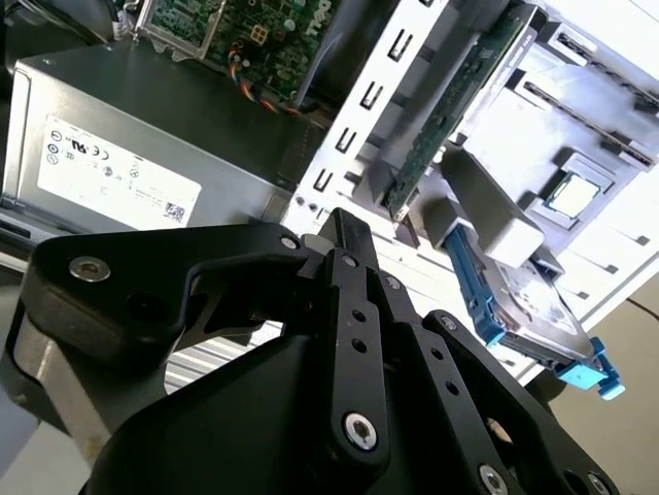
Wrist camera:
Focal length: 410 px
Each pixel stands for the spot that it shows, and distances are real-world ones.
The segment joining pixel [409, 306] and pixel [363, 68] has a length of 0.104 m.
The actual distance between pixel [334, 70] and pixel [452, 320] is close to 0.124 m.
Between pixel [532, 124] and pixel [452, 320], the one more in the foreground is pixel [452, 320].
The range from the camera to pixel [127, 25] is 0.290 m.
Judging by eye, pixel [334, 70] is 0.183 m from the camera.
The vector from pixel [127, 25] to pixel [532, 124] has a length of 0.324 m.
